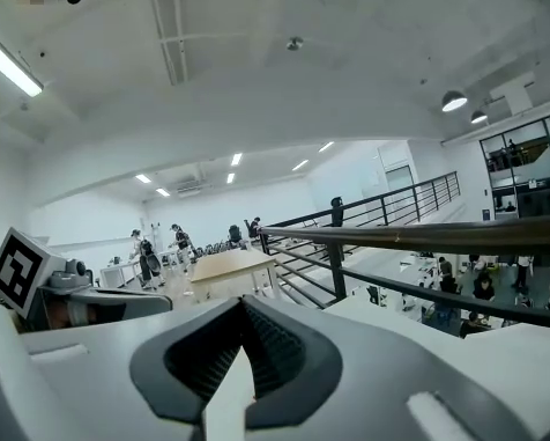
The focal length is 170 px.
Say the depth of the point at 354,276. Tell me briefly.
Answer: Estimated at 0.86 m.
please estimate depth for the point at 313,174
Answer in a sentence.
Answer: The point at 313,174 sits about 6.59 m away.
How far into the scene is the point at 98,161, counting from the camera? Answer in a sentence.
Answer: The depth is 1.61 m.
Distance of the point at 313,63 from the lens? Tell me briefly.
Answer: Around 2.63 m.
